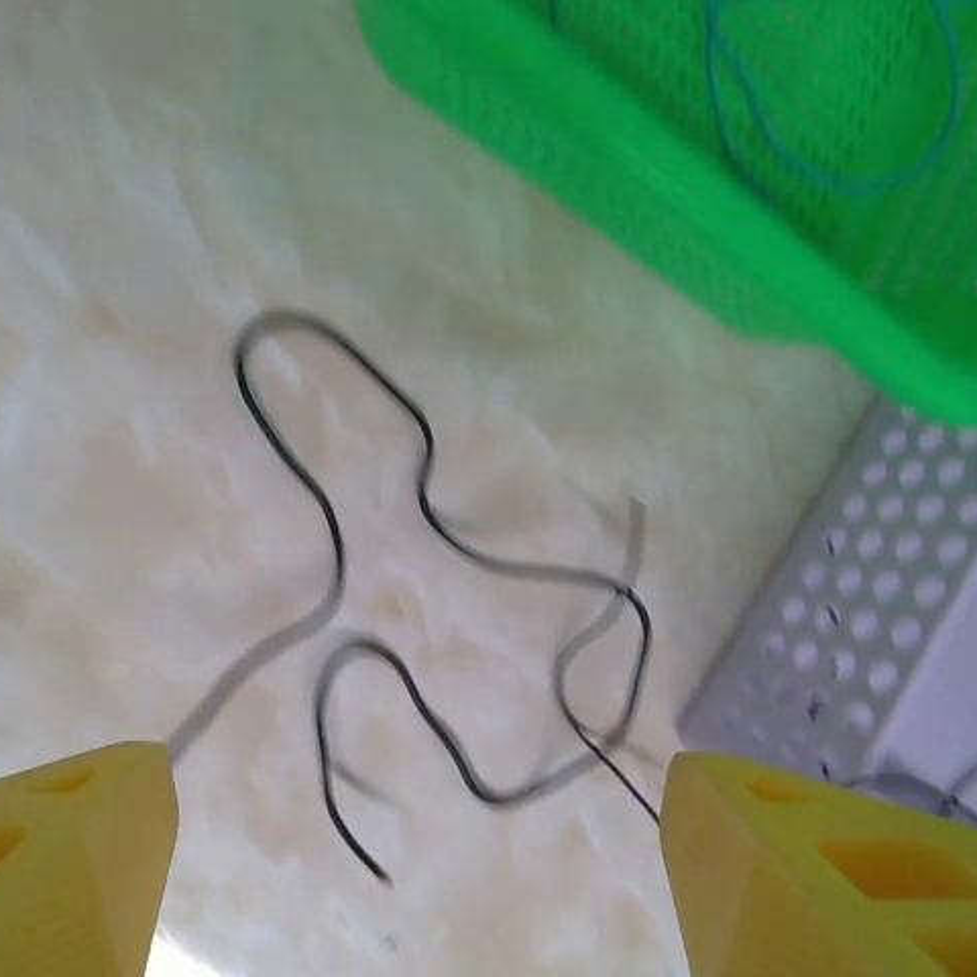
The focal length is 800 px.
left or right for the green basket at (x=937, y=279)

right

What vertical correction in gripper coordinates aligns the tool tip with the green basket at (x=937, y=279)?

up 2.1 centimetres

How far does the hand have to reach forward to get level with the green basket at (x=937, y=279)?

19.7 centimetres

